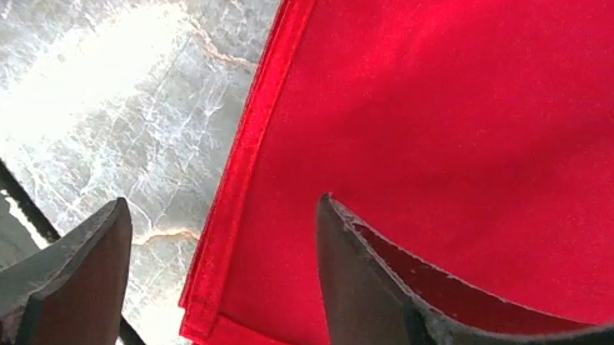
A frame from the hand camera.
Compute the lateral displacement of the thin bright red cloth napkin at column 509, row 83 from the center of the fingertips.
right by 8.8cm
Report the distance the thin bright red cloth napkin lies ahead of the fingertips along the gripper's heading.
about 3.9cm
